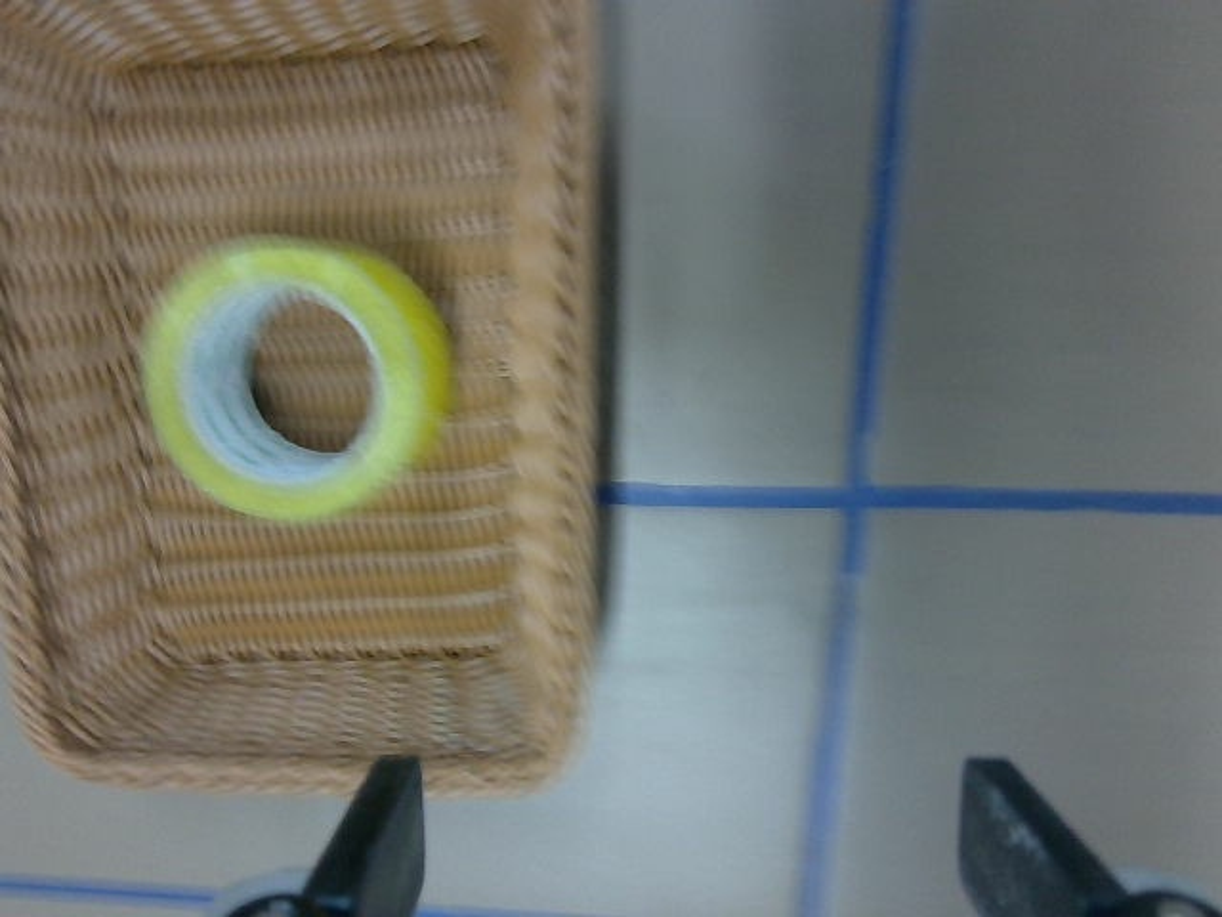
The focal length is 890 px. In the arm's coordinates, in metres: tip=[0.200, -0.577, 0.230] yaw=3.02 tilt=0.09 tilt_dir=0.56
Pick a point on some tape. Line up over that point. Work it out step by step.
Tape: at (201, 339)
Going straight down, the gripper lands at: (684, 502)
Error right in the picture ≈ -0.187 m
Error up in the picture ≈ 0.077 m
Picture right, in the arm's axes = (cos(yaw), sin(yaw)) = (cos(3.02), sin(3.02)) = (-0.993, 0.121)
Picture up, in the arm's axes = (-sin(yaw), cos(yaw)) = (-0.121, -0.993)
Move = error right * picture right + error up * picture up = -0.187 * (-0.993, 0.121) + 0.077 * (-0.121, -0.993) = (0.176, -0.099) m
New position = tip + move = (0.200, -0.577) + (0.176, -0.099) = (0.376, -0.676) m
Distance to move = sqrt(0.176^2 + (-0.099)^2) = 0.202 m
Lined up before the move (within 0.02 m)? 0.202 >= 0.02, so no
